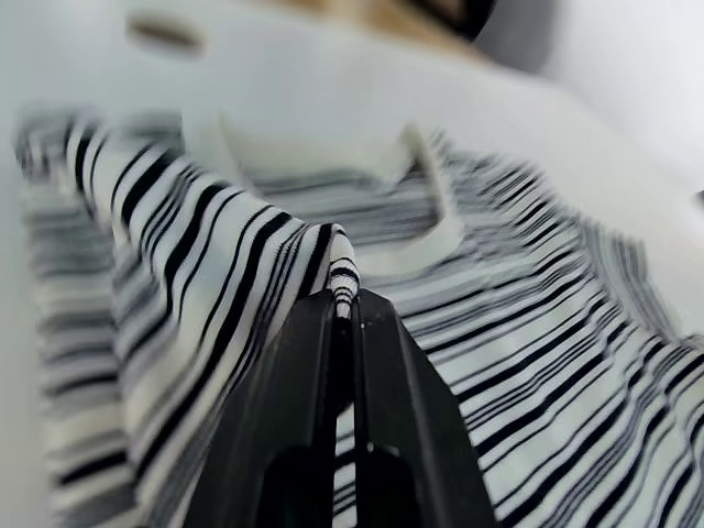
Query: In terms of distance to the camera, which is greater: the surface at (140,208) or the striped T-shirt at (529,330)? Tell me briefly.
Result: That's the striped T-shirt at (529,330).
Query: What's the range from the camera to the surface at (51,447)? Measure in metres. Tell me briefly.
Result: The depth is 0.100 meters.
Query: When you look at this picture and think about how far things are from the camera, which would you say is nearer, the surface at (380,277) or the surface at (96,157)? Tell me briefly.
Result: The surface at (96,157) is nearer.
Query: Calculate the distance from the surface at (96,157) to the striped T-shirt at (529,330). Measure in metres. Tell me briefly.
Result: The distance is about 0.248 meters.
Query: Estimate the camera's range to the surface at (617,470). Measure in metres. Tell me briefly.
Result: I'd say 0.184 meters.
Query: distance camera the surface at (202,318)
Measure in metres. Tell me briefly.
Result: 0.117 meters or so.
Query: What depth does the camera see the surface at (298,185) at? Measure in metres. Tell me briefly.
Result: It's about 0.206 meters away.
